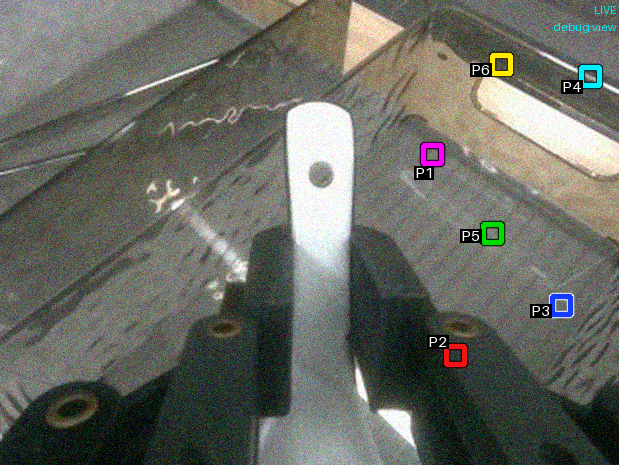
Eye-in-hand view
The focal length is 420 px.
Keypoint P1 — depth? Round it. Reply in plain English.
Depth: 11 inches.

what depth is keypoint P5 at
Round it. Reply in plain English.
Maybe 10 inches.

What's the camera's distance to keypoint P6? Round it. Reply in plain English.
Approximately 9 inches.

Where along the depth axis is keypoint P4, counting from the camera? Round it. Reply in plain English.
About 8 inches.

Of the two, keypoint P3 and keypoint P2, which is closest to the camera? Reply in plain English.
Keypoint P2 is the nearer one.

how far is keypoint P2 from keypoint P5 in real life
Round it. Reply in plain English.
They're about 8 inches apart.

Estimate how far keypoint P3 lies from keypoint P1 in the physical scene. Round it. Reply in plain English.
roughly 4 inches

